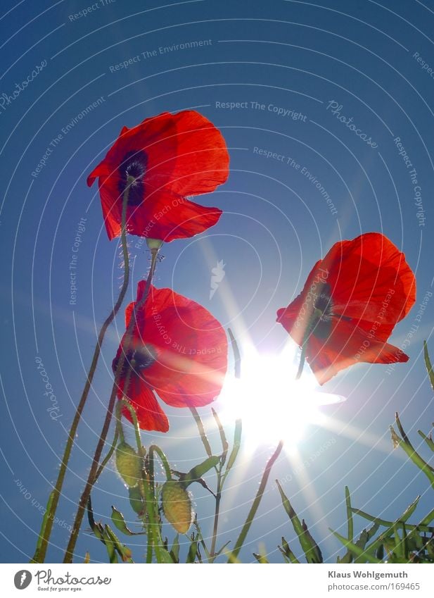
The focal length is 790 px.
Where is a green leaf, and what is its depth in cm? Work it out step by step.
Location: (301, 531)
Edge pixels: (276, 480), (318, 562)
Apparent span = sqrt((318 - 276)^2 + (562 - 480)^2) = 92 px
Actual span: about 3.1 cm
Depth = focal length * actual span / apparent span = 790 * 3.1 / 92 = 26.6 cm
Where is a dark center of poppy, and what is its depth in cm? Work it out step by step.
Location: (134, 172)
Edge pixels: (131, 205), (134, 150)
Apparent span = sqrt((134 - 131)^2 + (205 - 150)^2) = 55 px
Actual span: about 2.2 cm
Depth = focal length * actual span / apparent span = 790 * 2.2 / 55 = 31.6 cm
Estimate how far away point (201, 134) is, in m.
0.315
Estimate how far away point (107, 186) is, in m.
0.322
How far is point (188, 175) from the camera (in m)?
0.324
